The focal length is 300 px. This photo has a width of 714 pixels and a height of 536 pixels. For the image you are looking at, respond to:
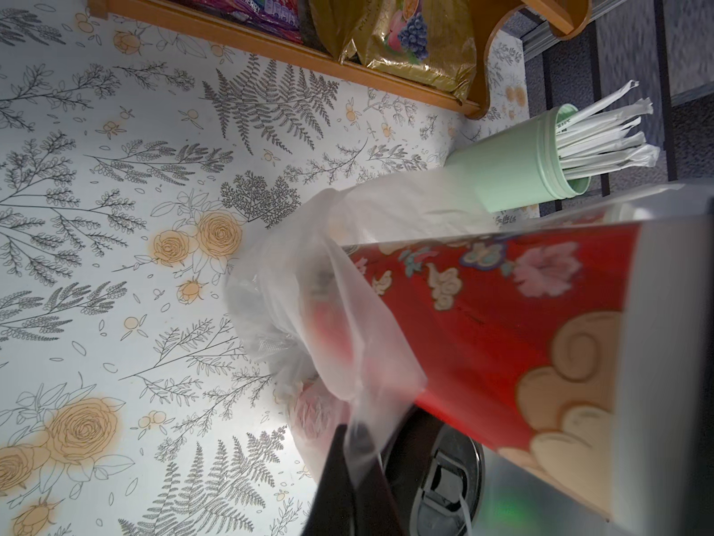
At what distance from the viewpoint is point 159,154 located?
0.251 meters

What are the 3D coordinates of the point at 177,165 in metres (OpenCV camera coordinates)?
(-0.159, -0.084, 0.259)

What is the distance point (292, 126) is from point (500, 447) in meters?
0.324

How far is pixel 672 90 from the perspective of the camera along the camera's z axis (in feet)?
1.728

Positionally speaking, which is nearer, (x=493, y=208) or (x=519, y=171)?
(x=519, y=171)

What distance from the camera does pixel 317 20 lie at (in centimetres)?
29.6

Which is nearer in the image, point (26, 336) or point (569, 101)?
point (26, 336)

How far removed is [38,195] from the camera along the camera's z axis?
0.679 feet

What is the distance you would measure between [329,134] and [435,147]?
188mm

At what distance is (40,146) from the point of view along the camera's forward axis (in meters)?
0.209

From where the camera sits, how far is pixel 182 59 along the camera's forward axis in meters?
0.264

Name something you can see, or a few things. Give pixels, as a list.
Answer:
- clear bag [280,287]

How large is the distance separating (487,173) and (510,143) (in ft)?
0.138

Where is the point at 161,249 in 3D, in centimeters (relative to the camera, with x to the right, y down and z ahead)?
(-16.7, -1.5, 25.0)

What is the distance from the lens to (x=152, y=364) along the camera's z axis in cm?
24.3

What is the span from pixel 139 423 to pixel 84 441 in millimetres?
35

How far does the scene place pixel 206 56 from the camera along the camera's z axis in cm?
27.5

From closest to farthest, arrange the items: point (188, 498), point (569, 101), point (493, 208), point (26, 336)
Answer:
point (26, 336) → point (188, 498) → point (493, 208) → point (569, 101)
